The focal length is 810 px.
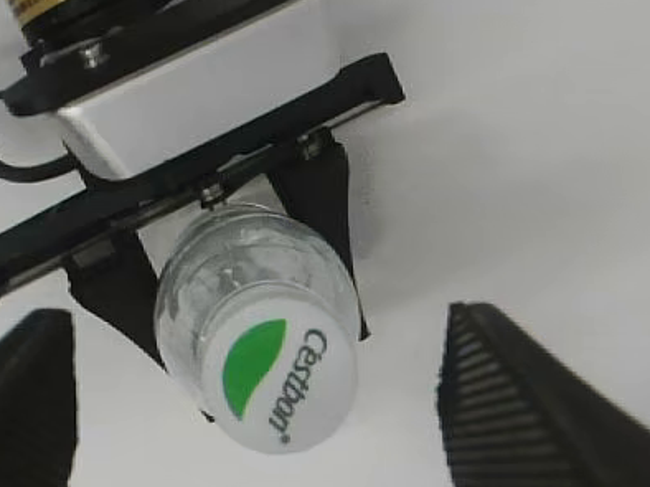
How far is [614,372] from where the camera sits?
1.086 ft

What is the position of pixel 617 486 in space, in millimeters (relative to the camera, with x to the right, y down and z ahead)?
(26, 22, 77)

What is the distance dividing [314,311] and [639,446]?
78 mm

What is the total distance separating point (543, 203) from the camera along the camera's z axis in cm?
32.1

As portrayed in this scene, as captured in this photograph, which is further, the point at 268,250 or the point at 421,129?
the point at 421,129

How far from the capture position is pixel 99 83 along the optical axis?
168mm

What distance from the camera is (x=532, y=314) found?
1.065 feet

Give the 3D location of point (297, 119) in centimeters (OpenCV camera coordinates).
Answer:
(-0.8, -3.8, 24.8)

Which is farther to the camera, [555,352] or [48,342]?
[555,352]

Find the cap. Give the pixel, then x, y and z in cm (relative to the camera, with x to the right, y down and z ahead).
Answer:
(282,385), at (-0.8, 2.7, 15.5)

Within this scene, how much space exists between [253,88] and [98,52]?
35 mm

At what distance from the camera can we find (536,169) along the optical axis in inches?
12.55

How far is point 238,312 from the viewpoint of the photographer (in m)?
0.15

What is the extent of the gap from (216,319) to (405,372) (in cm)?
17.4

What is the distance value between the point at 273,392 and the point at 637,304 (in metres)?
0.22

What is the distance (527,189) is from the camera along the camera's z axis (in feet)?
1.05

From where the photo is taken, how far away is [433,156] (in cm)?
31.5

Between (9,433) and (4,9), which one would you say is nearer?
(9,433)
